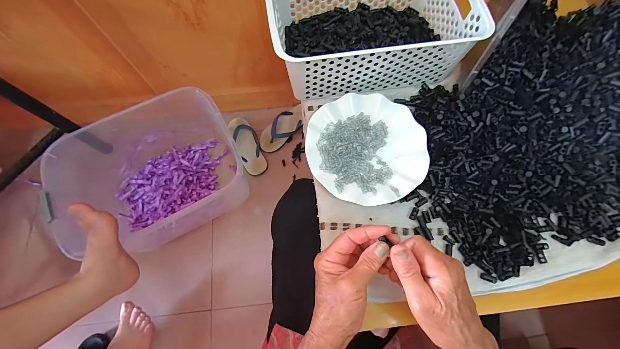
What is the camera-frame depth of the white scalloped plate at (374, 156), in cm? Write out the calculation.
Edge pixels: (305, 153), (429, 154)
True size across the line of sight: about 19.6 cm
Apparent size = sqrt((429 - 305)^2 + (154 - 153)^2) = 124 px
Focal length: about 260 px
Depth = focal length * true size / apparent size = 260 * 19.6 / 124 = 41.1 cm
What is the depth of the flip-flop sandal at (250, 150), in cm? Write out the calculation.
Edge pixels: (237, 117), (259, 174)
True size across the line of sight: about 22.1 cm
Apparent size = sqrt((259 - 237)^2 + (174 - 117)^2) = 61 px
Depth = focal length * true size / apparent size = 260 * 22.1 / 61 = 94.2 cm
